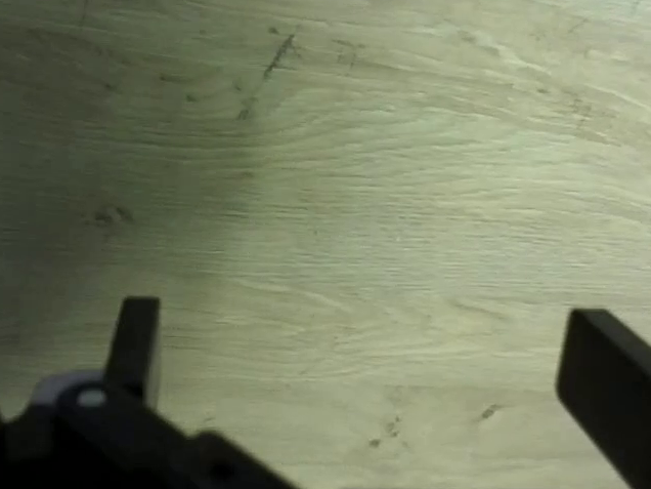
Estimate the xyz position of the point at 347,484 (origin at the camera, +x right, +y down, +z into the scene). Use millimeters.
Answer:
(14, 158, 501)

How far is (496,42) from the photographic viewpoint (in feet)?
1.21

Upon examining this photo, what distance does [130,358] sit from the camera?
0.13 meters

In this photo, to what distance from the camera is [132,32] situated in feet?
0.98

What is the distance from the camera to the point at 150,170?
0.33 metres

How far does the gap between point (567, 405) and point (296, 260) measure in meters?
0.23

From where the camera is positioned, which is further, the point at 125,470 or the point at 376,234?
the point at 376,234

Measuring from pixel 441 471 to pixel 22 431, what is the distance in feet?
1.50

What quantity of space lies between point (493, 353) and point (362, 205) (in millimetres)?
156

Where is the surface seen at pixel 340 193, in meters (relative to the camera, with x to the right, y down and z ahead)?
(0.006, -0.025, 0.378)

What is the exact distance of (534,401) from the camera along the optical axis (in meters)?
0.53

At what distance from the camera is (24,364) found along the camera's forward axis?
1.173ft

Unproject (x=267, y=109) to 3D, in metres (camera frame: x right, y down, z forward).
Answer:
(-0.026, -0.061, 0.339)

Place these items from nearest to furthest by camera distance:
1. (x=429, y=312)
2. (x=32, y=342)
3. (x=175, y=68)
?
(x=175, y=68) → (x=32, y=342) → (x=429, y=312)

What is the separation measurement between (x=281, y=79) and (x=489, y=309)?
0.20m

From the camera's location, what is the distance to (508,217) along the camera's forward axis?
0.43m

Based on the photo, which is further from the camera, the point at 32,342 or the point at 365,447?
the point at 365,447

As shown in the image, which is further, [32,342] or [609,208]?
[609,208]

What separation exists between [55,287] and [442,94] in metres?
0.21

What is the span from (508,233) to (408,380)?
0.11 m

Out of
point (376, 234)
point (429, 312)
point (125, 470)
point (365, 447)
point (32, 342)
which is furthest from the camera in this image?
point (365, 447)

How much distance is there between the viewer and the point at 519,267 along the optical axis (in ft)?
1.49

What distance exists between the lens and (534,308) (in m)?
0.48
